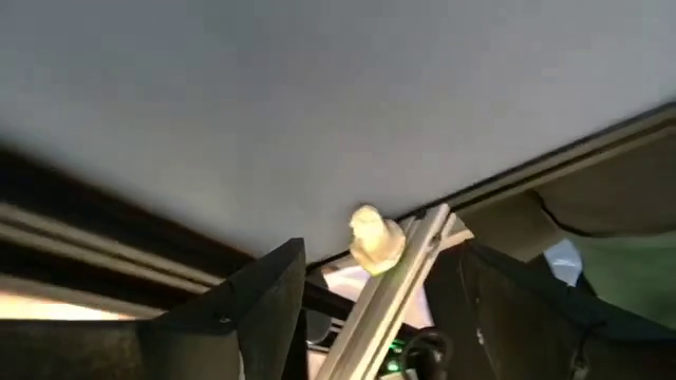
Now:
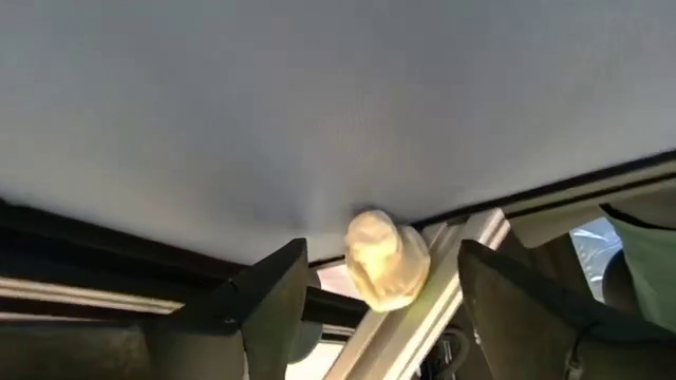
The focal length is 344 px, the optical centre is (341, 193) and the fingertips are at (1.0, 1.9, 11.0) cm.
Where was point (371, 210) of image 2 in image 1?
[365, 205]
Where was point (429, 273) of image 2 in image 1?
[405, 248]
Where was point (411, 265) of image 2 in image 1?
[393, 241]
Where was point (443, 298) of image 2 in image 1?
[416, 264]
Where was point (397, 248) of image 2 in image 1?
[384, 230]
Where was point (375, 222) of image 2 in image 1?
[368, 211]
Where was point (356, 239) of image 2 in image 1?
[356, 221]
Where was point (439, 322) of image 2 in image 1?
[416, 280]
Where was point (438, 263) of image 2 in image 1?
[411, 243]
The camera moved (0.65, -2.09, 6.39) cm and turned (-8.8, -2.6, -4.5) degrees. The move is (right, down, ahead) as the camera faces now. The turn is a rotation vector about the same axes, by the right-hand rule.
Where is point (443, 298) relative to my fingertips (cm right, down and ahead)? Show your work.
Match in image 1: (416, 264)
Lens distortion: small
With the camera's turn undone = (416, 264) rotated by (8.8, 2.6, 4.5) degrees = (427, 217)
Disparity in y = 217 - 298 = -81 px
Pixels from centre = 217 - 193 = 24 px
Depth = (focal length * move down - pixels from centre * move ahead) / disparity = (344 * (-2.09) - 24 * 6.39) / (-81) = (-718.96 - 153.36) / (-81) = -872.32 / (-81) = 10.8 cm
Right of the camera = (x - centre x) * depth / focal length = (443 - 341) * 10.8 / 344 = 3.2 cm
Down from the camera = (y - centre y) * depth / focal length = (298 - 193) * 10.8 / 344 = 3.3 cm
Offset = (right, down, depth) - fingertips = (3.2, 3.3, 10.8) - (1.0, 1.9, 11.0) = (2.2, 1.4, -0.2) cm
Is that point where the fingertips would close? maybe
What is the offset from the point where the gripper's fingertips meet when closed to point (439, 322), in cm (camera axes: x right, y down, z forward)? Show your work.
Match in image 1: (416, 280)
Lens distortion: small
With the camera's turn undone = (416, 280) rotated by (8.8, 2.6, 4.5) degrees = (425, 232)
Disparity in y = 232 - 322 = -90 px
Pixels from centre = 232 - 193 = 39 px
Depth = (focal length * move down - pixels from centre * move ahead) / disparity = (344 * (-2.09) - 39 * 6.39) / (-90) = (-718.96 - 249.21) / (-90) = -968.17 / (-90) = 10.8 cm
Right of the camera = (x - centre x) * depth / focal length = (439 - 341) * 10.8 / 344 = 3.1 cm
Down from the camera = (y - centre y) * depth / focal length = (322 - 193) * 10.8 / 344 = 4.0 cm
Offset = (right, down, depth) - fingertips = (3.1, 4.0, 10.8) - (1.0, 1.9, 11.0) = (2.1, 2.1, -0.2) cm
Is that point where the fingertips would close? no
